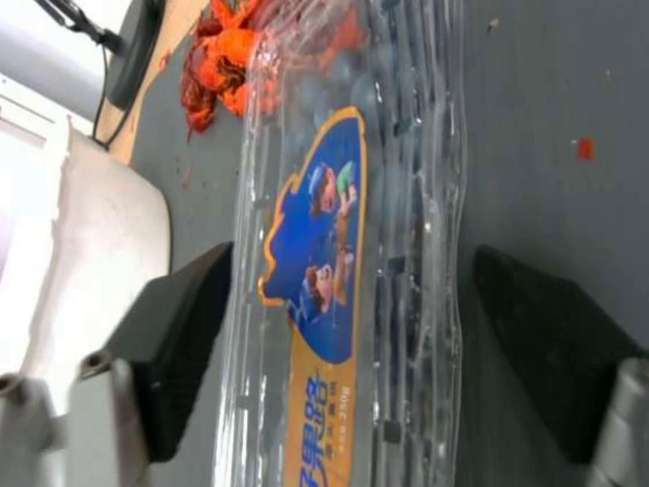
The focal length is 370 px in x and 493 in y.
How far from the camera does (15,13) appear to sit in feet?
2.341

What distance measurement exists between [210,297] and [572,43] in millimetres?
131

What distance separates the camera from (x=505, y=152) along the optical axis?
12.8 cm

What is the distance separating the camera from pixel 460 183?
135 millimetres

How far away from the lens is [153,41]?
520mm

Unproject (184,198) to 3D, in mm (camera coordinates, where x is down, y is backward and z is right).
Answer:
(-29, -322, -122)

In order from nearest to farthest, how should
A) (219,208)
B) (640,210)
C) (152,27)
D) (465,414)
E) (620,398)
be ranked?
(620,398) → (640,210) → (465,414) → (219,208) → (152,27)

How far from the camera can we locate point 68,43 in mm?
764

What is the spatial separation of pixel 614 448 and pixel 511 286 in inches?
1.48

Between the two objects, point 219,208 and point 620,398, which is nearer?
point 620,398

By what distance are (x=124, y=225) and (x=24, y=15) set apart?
69.3cm

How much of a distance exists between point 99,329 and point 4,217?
618 mm

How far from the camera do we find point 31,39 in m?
0.760

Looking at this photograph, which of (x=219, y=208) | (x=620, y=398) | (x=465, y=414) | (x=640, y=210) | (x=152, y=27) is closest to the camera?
(x=620, y=398)

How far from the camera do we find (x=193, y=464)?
225mm

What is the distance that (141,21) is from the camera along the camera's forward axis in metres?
0.521

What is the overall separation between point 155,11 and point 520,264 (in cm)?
56.9

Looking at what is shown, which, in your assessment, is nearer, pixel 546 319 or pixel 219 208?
pixel 546 319

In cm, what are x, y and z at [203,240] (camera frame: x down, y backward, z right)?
(-0.1, -27.8, -9.1)

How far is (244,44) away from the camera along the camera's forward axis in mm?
232

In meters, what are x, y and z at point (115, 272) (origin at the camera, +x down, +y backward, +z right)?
(0.016, -0.266, -0.152)

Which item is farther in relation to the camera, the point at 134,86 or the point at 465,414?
the point at 134,86
